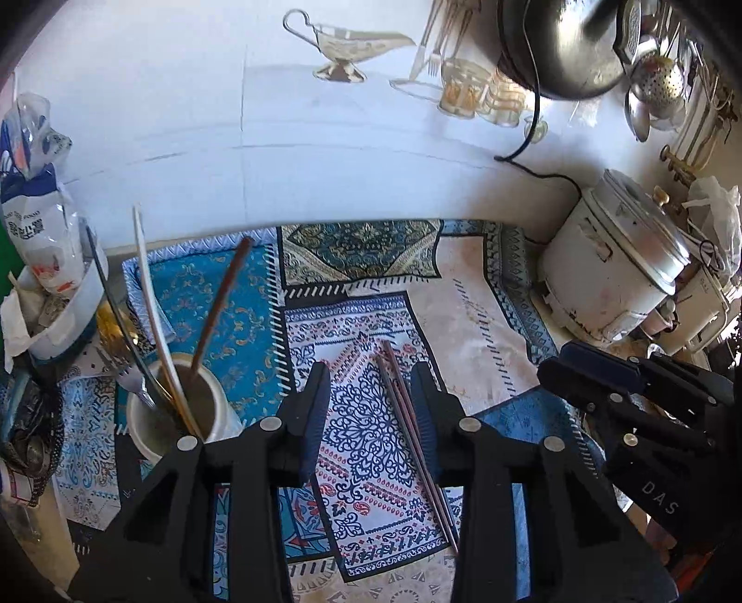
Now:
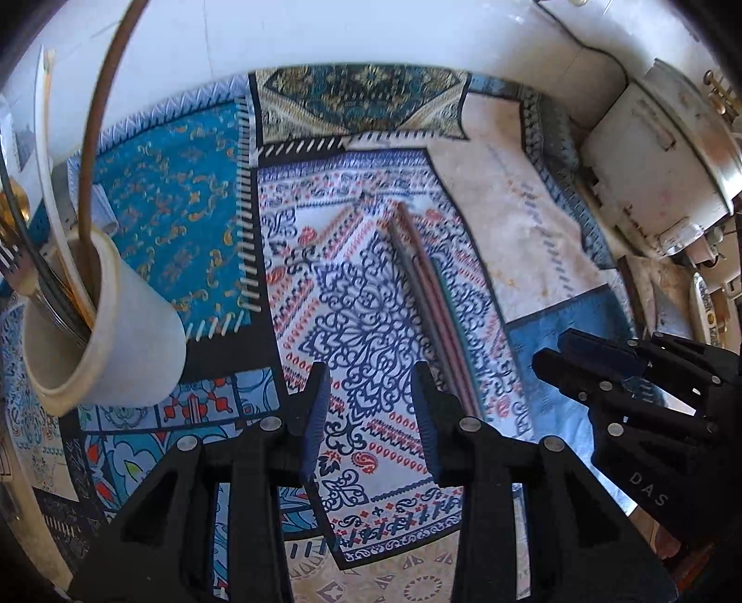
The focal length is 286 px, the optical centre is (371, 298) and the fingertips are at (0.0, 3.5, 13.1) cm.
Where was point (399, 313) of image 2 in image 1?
[383, 417]
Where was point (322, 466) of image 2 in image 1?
[334, 510]
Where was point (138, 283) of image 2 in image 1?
[212, 384]
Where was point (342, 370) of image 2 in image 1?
[347, 452]
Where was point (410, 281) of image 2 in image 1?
[390, 397]
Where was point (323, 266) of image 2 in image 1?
[335, 388]
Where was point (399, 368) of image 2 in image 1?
[383, 452]
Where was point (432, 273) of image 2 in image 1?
[405, 391]
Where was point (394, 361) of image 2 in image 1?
[380, 447]
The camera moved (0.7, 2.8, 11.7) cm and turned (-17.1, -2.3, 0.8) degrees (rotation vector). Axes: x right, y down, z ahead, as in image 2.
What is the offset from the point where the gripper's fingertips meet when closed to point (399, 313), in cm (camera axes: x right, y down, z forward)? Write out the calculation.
Same point in image 1: (383, 417)
Lens distortion: too large to triangulate
Depth: about 19.9 cm
Right of the camera = (x - centre x) * depth / focal length = (399 - 371) * 19.9 / 286 = 1.9 cm
Down from the camera = (y - centre y) * depth / focal length = (313 - 298) * 19.9 / 286 = 1.0 cm
From the fingertips = (right, down, depth) - fingertips = (1.9, 1.0, 19.9) - (0.0, 3.5, 13.1) = (1.9, -2.5, 6.8) cm
Between the fingers? no
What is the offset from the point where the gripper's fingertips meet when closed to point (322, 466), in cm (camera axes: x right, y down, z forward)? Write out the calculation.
Same point in image 1: (334, 510)
Lens distortion: too large to triangulate
Depth: about 15.4 cm
Right of the camera: about -3.1 cm
Down from the camera: about 10.5 cm
From the fingertips = (right, down, depth) - fingertips = (-3.1, 10.5, 15.4) - (0.0, 3.5, 13.1) = (-3.1, 7.0, 2.3) cm
Between the fingers? no
